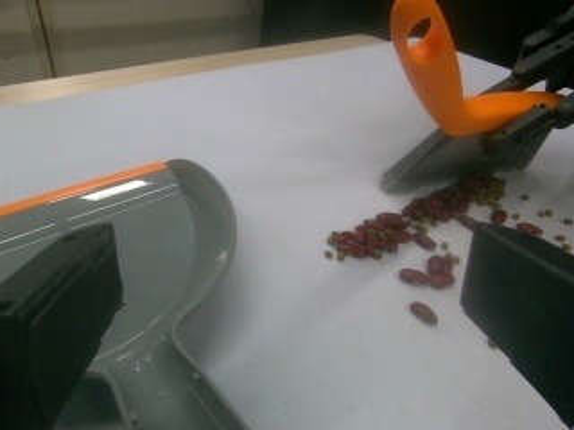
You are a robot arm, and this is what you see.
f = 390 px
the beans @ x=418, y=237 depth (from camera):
25 centimeters
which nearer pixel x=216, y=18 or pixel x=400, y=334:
pixel x=400, y=334
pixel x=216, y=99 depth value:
37 centimeters
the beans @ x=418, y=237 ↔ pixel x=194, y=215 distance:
14 centimeters
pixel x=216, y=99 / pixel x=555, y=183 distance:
30 centimeters
